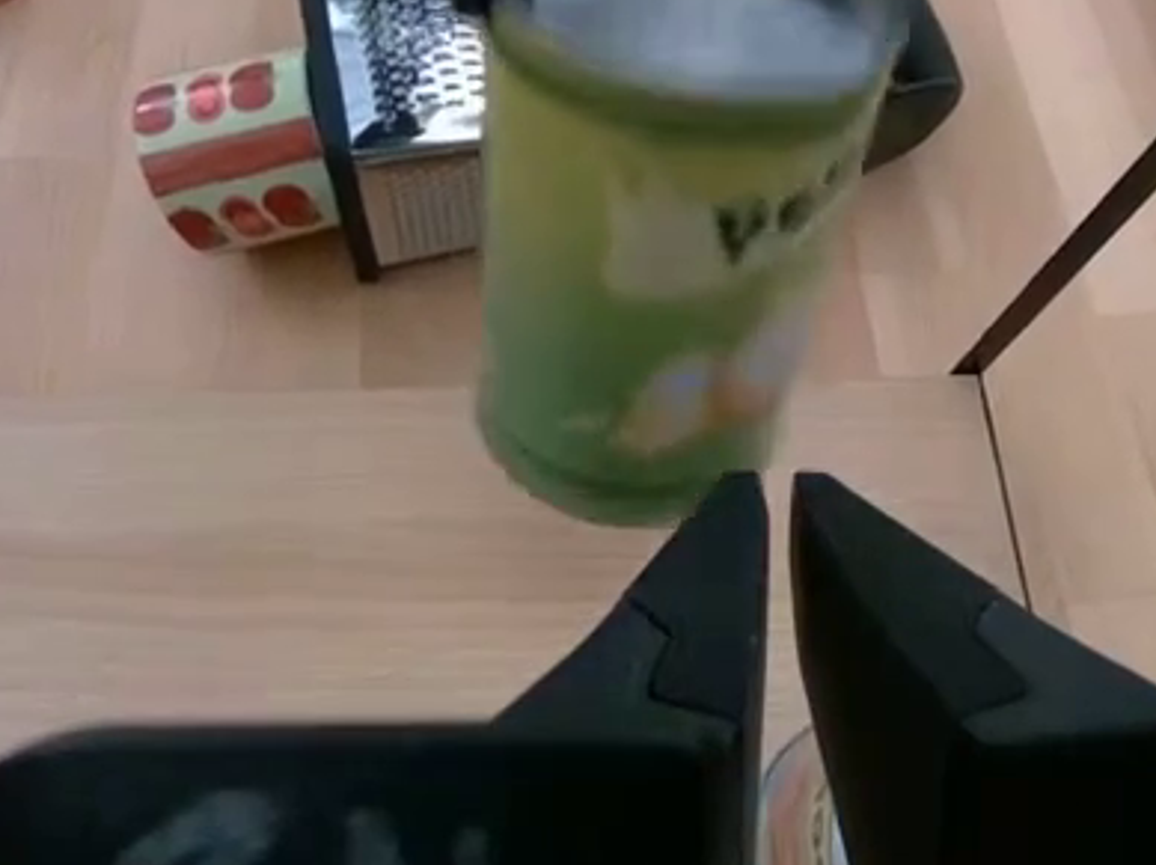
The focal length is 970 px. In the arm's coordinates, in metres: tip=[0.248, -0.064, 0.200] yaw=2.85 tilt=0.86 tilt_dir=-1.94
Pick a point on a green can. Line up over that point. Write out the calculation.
Green can: at (667, 215)
Spot straight below the gripper: (664, 746)
Error right in the picture: about -0.014 m
Error up in the picture: about 0.052 m
Picture right, in the arm's axes = (cos(yaw), sin(yaw)) = (cos(2.85), sin(2.85)) = (-0.958, 0.287)
Picture up, in the arm's axes = (-sin(yaw), cos(yaw)) = (-0.287, -0.958)
Move = error right * picture right + error up * picture up = -0.014 * (-0.958, 0.287) + 0.052 * (-0.287, -0.958) = (-0.002, -0.054) m
Target = tip + move = (0.248, -0.064) + (-0.002, -0.054) = (0.246, -0.118) m
Length of the move = sqrt((-0.002)^2 + (-0.054)^2) = 0.054 m
Lined up already (within 0.02 m)? 0.054 >= 0.02, so no
